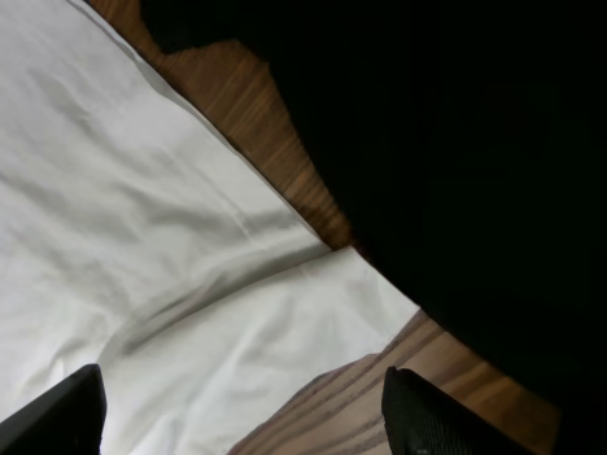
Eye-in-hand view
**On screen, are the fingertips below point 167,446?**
No

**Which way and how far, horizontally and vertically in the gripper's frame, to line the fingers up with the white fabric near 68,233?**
0.116 m to the left, 0.038 m down

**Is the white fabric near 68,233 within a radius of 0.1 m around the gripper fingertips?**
No

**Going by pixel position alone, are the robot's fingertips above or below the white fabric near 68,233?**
Below

